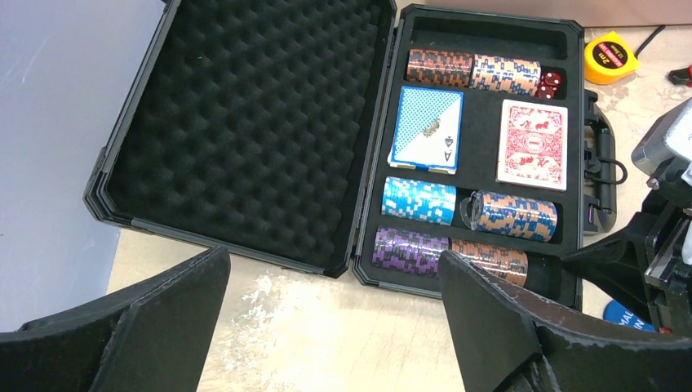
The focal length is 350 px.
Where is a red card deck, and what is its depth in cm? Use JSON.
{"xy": [533, 144], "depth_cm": 35.0}
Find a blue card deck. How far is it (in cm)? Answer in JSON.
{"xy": [427, 127], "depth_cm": 36.2}
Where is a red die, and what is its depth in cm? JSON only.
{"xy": [552, 82], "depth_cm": 38.3}
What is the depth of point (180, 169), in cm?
27.2
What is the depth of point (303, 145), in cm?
35.5
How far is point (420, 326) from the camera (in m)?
0.363
